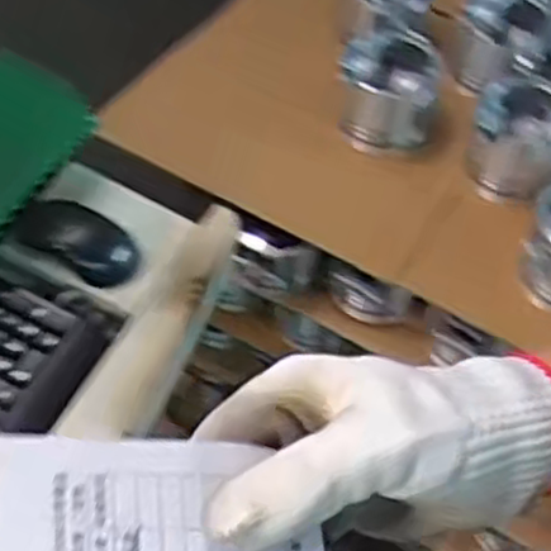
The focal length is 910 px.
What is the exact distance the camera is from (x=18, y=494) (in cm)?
25.7

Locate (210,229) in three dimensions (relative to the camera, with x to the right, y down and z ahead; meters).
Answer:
(-0.062, -0.044, 0.879)

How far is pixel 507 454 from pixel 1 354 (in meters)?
0.582

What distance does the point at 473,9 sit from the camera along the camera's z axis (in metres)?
1.142

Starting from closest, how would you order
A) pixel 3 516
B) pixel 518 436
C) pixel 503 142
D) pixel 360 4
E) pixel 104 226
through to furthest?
pixel 3 516 → pixel 518 436 → pixel 104 226 → pixel 503 142 → pixel 360 4

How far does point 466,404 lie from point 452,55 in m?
0.897

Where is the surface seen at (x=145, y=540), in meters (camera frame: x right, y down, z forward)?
(-0.038, 0.077, 0.263)

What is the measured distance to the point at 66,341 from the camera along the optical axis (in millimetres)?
791

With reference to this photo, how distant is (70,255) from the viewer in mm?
830

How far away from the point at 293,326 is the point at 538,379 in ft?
2.668

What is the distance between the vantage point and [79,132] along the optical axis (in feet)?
2.914

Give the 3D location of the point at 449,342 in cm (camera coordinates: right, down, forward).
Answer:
(19.1, 7.4, 99.1)

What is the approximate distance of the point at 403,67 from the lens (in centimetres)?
107.4

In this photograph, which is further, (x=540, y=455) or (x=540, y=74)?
(x=540, y=74)

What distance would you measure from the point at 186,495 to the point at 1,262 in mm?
599

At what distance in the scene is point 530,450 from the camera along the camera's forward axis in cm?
30.3

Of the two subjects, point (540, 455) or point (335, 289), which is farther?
point (335, 289)

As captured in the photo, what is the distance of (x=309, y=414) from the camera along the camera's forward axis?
0.984 ft

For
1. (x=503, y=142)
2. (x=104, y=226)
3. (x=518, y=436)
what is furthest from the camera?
(x=503, y=142)

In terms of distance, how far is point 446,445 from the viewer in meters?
0.281

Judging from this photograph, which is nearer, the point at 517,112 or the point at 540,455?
the point at 540,455

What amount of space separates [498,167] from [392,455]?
782mm

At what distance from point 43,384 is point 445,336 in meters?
0.438
